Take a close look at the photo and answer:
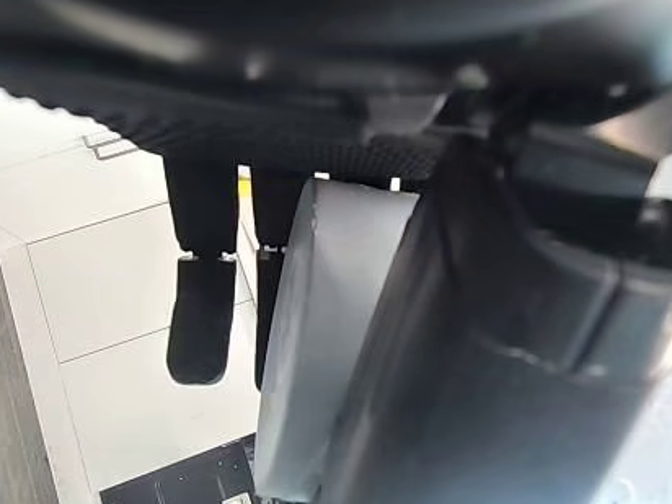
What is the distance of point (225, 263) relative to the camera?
155 millimetres

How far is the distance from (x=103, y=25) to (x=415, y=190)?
75mm

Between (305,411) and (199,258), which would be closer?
(305,411)

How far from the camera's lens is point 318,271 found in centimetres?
8.9

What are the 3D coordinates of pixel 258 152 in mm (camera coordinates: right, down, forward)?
(-15, -19, 97)

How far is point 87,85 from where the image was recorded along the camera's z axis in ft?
0.176

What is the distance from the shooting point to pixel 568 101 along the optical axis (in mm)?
52

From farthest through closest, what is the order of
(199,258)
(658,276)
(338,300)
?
(199,258), (338,300), (658,276)

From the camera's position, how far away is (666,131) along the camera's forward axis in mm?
54

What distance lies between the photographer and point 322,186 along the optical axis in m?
0.102

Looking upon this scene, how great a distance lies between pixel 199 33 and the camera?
0.048 metres

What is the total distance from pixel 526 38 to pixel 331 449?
0.199 feet

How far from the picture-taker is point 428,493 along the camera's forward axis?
0.058 m

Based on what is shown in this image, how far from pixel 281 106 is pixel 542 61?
1.04 inches

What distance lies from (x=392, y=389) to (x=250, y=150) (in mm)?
56

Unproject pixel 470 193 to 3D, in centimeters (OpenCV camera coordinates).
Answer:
(1.4, -0.6, 5.3)

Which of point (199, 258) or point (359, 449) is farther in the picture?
point (199, 258)

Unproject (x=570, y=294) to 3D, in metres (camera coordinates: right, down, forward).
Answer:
(0.023, 0.004, 0.047)

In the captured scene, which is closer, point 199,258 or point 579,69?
point 579,69

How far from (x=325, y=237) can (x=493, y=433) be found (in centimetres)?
4.9

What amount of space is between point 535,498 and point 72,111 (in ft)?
0.235

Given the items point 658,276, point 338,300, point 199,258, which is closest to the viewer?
point 658,276

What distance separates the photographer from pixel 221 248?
151 mm
